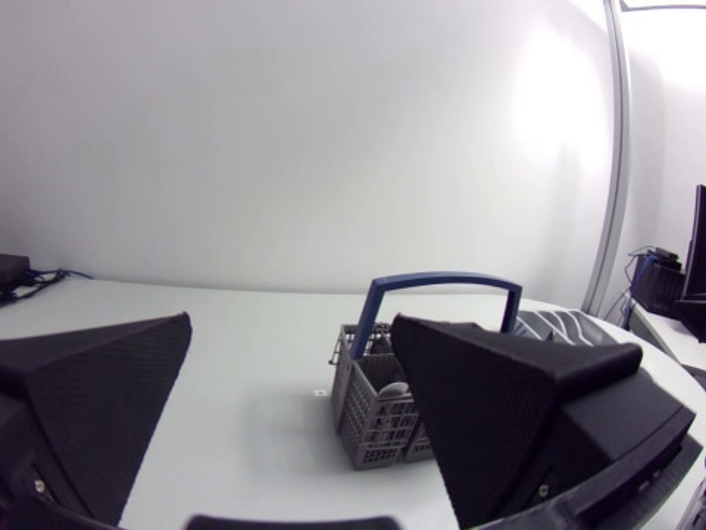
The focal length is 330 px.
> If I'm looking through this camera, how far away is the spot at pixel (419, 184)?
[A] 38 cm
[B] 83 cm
B
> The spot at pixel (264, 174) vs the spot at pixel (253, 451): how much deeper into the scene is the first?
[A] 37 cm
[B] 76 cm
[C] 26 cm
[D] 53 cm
A
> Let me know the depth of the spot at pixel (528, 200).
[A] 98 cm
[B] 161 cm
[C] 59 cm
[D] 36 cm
A
